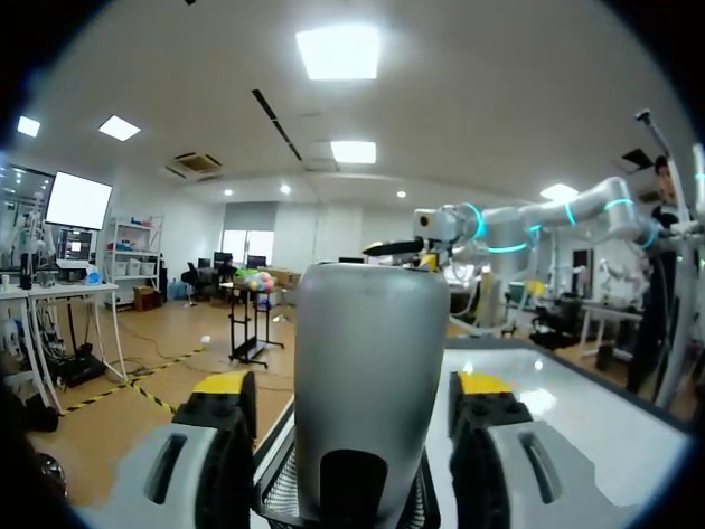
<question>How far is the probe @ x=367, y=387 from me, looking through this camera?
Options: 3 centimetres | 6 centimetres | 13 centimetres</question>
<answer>6 centimetres</answer>
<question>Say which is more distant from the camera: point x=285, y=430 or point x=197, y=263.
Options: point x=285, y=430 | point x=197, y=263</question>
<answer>point x=197, y=263</answer>
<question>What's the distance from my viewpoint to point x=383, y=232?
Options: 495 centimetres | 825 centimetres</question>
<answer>495 centimetres</answer>
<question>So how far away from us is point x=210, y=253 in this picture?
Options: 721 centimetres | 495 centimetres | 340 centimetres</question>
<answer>495 centimetres</answer>
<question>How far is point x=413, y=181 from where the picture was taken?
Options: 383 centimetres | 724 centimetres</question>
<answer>383 centimetres</answer>
